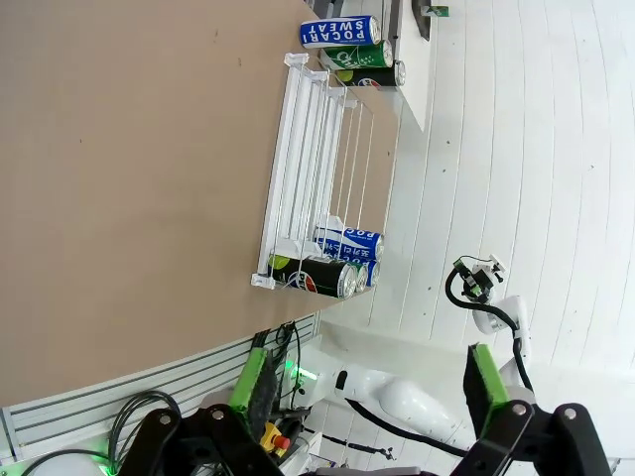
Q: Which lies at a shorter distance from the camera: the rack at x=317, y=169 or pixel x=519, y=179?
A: The rack at x=317, y=169
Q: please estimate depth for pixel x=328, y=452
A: 2.251 meters
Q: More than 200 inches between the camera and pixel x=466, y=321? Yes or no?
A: No
